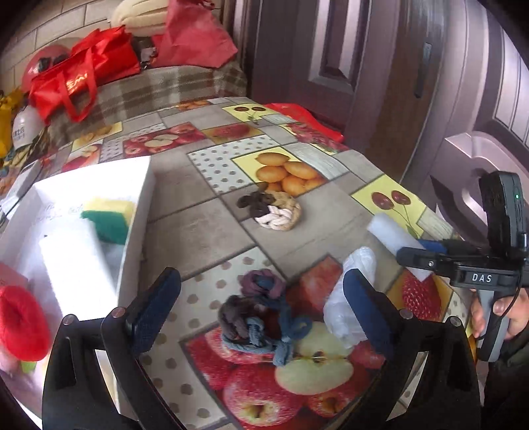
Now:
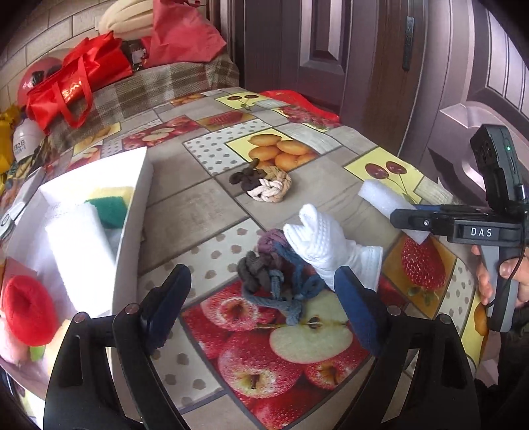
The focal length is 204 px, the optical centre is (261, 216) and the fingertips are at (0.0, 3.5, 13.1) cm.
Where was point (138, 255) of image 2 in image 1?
[138, 275]
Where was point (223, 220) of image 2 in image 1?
[228, 246]
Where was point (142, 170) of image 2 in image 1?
[145, 185]
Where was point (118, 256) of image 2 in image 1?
[119, 284]
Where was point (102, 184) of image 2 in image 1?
[101, 193]
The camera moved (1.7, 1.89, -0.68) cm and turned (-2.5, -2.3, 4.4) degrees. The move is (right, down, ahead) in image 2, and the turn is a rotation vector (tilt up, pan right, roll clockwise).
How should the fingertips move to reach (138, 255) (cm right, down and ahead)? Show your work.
In image 1: (138, 275)
Lens distortion: too large to triangulate
Depth ≈ 16.2 cm
Right of the camera ≈ -11.5 cm
Down from the camera ≈ 3.6 cm
Offset = (right, down, depth) - fingertips = (-11.5, 3.6, 16.2) - (0.0, 3.5, 13.1) = (-11.5, 0.1, 3.1) cm
Between the fingers? no
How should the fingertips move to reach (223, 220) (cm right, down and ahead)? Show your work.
In image 1: (228, 246)
Lens distortion: small
Corrected for the turn = (228, 246) rotated by (2.5, 2.3, -4.4) degrees = (239, 239)
Parallax in y = 239 - 220 = 19 px
Pixels from centre = 239 - 216 = 23 px
Depth = (focal length * move down - pixels from centre * move ahead) / parallax = (204 * 1.89 - 23 * (-0.68)) / 19 = (385.56 - (-15.64)) / 19 = 401.2 / 19 = 21.1 cm
Right of the camera ≈ -4.1 cm
Down from the camera ≈ 0.4 cm
Offset = (right, down, depth) - fingertips = (-4.1, 0.4, 21.1) - (0.0, 3.5, 13.1) = (-4.1, -3.1, 8.0) cm
Between the fingers? no
